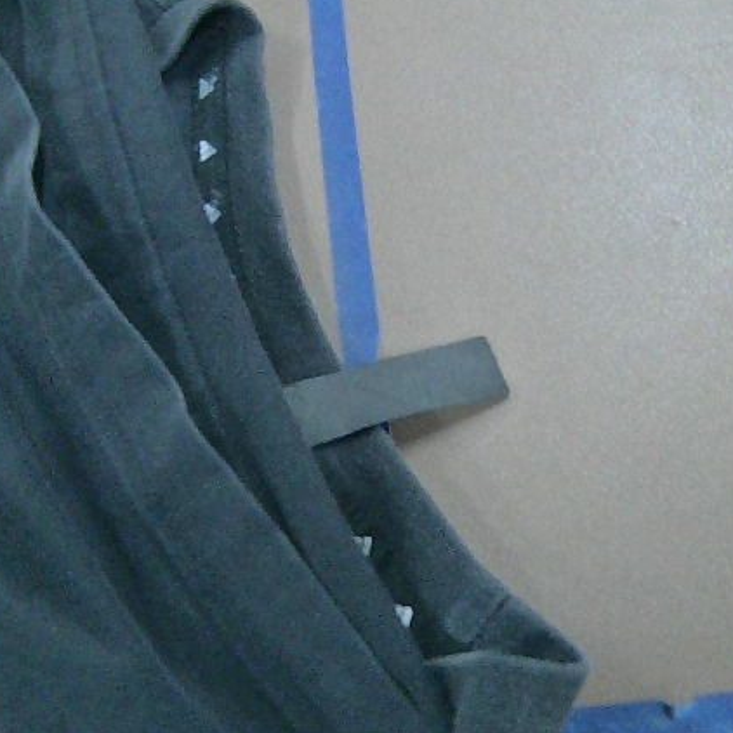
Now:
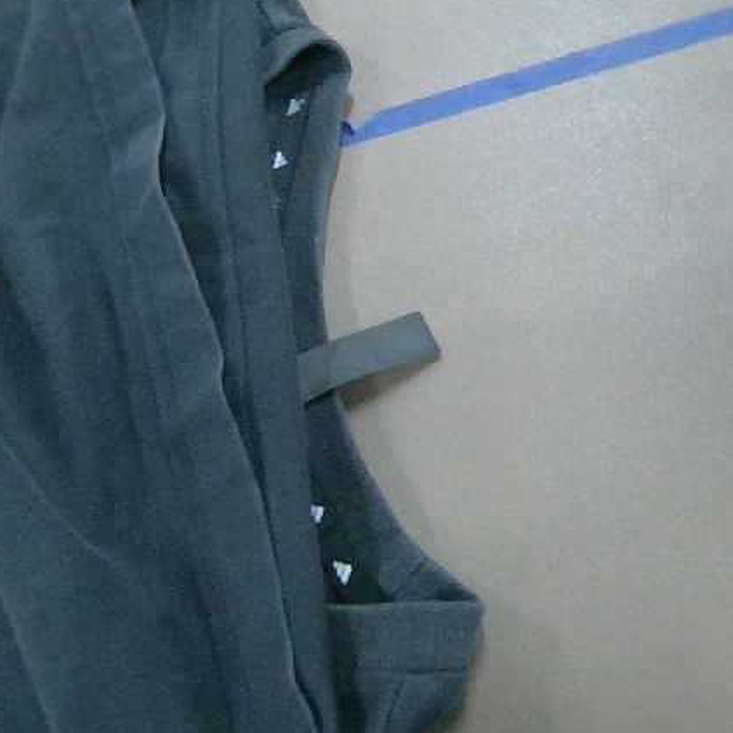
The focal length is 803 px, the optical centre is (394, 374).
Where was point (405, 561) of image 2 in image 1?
moved
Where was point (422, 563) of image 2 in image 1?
moved
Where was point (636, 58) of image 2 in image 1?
out of view
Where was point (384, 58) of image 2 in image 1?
out of view
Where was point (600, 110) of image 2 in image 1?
out of view
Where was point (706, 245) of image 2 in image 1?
out of view
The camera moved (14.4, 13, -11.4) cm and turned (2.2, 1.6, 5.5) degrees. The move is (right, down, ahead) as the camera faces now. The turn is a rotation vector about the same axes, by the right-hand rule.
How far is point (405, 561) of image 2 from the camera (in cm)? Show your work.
Same point in image 1: it moved, so can't triangulate
Estimated depth ≈ 20.9 cm
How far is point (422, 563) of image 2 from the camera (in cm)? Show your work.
Same point in image 1: it moved, so can't triangulate
Estimated depth ≈ 20.8 cm
